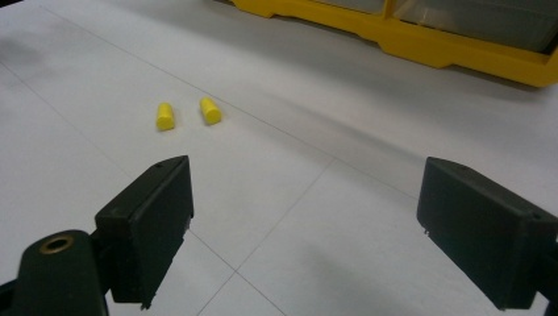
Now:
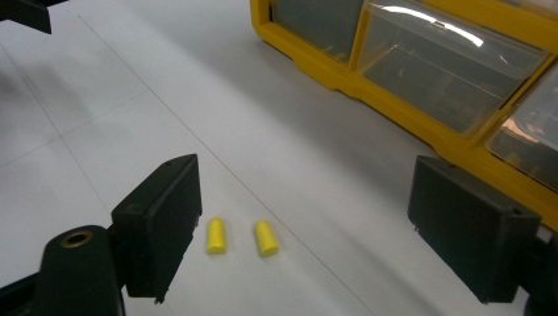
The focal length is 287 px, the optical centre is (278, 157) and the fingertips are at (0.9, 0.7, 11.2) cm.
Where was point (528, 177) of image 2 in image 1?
[437, 30]
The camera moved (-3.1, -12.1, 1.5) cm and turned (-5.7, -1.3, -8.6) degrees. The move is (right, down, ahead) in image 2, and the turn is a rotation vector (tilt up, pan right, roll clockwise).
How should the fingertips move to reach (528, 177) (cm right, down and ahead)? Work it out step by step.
Match in image 1: (437, 30)
Lens distortion: small
With the camera's turn undone = (437, 30) rotated by (5.7, 1.3, 8.6) degrees = (474, 20)
Disparity in y = 20 − 177 = -157 px
Pixels from centre = 20 − 157 = -137 px
Depth = (focal length × move down − pixels from centre × move ahead) ÷ disparity = (287 × (-12.1) − (-137) × 1.5) ÷ (-157) = (-3472.7 − (-205.5)) ÷ (-157) = -3267.2 ÷ (-157) = 20.8 cm
Right of the camera ≈ 18.3 cm
Down from the camera ≈ 1.4 cm
From the fingertips = (right, down, depth) − fingertips = (18.3, 1.4, 20.8) − (0.9, 0.7, 11.2) = (17.4, 0.7, 9.6) cm
Between the fingers? no
